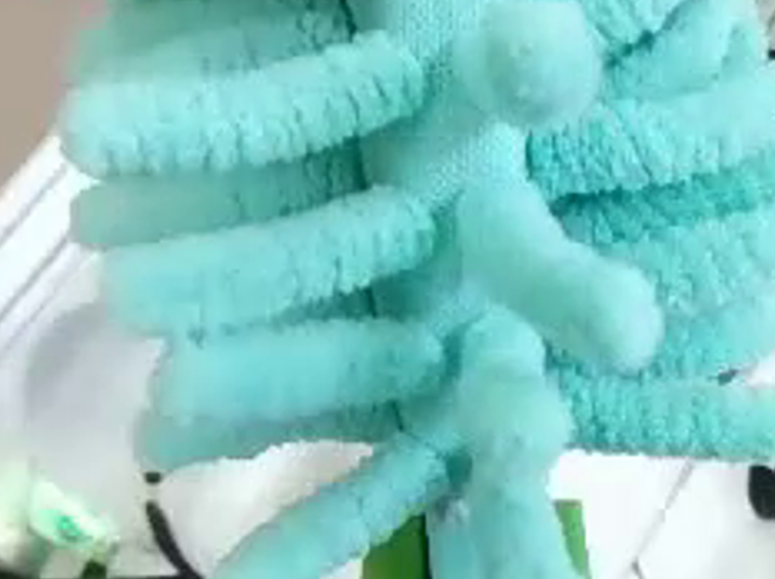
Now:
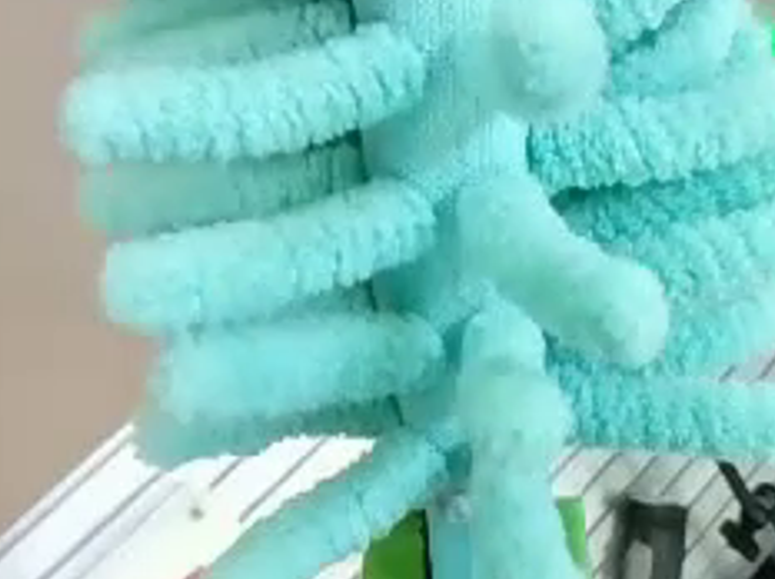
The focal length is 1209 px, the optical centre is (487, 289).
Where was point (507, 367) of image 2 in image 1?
moved
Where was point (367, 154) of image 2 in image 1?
moved
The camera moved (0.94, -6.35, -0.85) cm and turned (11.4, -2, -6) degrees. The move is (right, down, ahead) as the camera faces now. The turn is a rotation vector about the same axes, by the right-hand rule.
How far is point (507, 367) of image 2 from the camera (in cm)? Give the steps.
Same point in image 1: it moved, so can't triangulate
Depth ≈ 11.3 cm
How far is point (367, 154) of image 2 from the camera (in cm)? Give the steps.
Same point in image 1: it moved, so can't triangulate
Depth ≈ 11.2 cm
